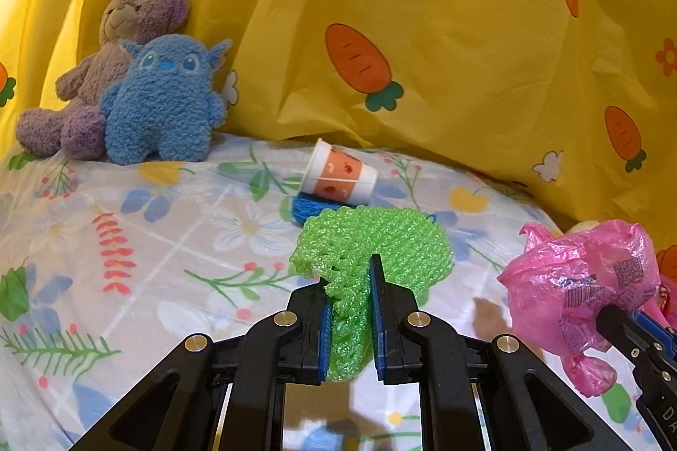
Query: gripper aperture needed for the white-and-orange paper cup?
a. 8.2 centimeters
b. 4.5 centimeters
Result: a
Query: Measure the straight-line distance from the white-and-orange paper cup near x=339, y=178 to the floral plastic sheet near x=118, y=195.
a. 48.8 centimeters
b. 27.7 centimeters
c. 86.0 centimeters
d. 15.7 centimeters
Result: b
